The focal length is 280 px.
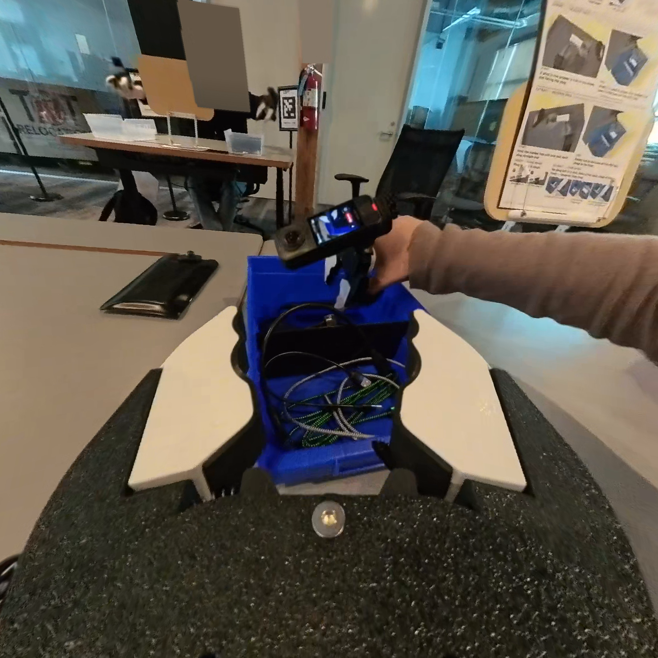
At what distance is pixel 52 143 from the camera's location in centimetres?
343.5

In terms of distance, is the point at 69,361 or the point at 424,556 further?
the point at 69,361

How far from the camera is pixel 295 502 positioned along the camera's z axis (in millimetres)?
51

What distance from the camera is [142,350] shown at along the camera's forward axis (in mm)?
362

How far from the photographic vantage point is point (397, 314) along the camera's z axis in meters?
0.399

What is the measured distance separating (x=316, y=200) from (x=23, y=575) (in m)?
4.196

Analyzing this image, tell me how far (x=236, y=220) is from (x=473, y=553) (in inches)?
111.10

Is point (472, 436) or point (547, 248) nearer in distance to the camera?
point (472, 436)

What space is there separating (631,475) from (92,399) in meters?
0.597

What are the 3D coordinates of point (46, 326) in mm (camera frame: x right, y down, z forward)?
(-388, -4, 379)

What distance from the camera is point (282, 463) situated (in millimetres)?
226

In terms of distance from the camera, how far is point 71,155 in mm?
3533

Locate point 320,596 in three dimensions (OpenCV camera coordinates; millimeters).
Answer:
(-1, 39, 40)

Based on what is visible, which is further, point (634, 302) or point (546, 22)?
point (546, 22)

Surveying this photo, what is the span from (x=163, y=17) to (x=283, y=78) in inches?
84.81

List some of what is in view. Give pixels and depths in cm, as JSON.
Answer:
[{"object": "poster board", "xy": [569, 107], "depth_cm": 51.9}, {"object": "black pouch", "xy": [160, 288], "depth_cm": 45.2}, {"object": "blue bin", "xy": [320, 463], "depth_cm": 22.9}, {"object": "grey table", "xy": [71, 374], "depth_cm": 32.1}, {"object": "plug", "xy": [363, 382], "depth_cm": 34.3}, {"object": "black office chair", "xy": [409, 178], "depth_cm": 170.4}]

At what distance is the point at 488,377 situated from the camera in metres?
0.085

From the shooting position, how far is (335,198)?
12.538ft
